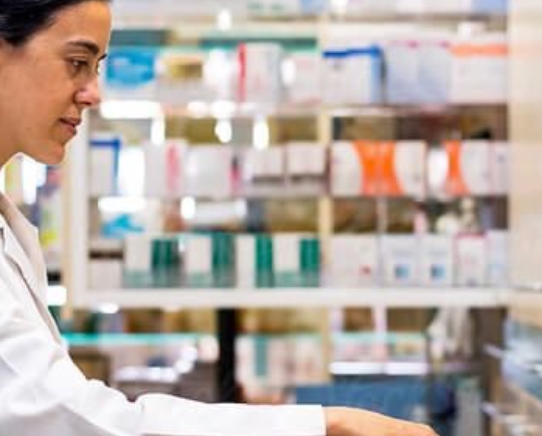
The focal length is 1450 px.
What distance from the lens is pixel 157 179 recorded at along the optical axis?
178 inches

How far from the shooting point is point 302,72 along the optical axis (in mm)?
4520

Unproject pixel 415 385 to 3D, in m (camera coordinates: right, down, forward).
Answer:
(0.45, 0.52, 4.50)

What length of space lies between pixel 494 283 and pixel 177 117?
1.11 meters

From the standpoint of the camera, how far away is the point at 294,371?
514cm

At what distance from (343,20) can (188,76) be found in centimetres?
52

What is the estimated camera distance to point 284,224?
14.9ft

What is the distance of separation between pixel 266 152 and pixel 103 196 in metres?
0.53

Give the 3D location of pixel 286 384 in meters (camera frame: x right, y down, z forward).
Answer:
(0.05, 0.58, 5.05)

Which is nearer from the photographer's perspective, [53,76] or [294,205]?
[53,76]

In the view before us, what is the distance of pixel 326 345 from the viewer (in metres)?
5.11

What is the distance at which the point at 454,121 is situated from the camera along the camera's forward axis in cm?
457

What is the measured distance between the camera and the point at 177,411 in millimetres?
1537

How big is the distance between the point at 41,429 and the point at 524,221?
2690 mm

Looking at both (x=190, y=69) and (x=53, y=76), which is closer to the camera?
(x=53, y=76)

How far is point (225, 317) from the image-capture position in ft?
15.3

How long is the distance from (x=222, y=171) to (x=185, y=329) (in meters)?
0.60

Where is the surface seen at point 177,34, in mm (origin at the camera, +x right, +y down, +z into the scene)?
(-292, -574, 4535)

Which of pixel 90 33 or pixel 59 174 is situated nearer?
pixel 90 33

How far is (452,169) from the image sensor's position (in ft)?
14.8

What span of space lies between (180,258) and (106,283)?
9.7 inches
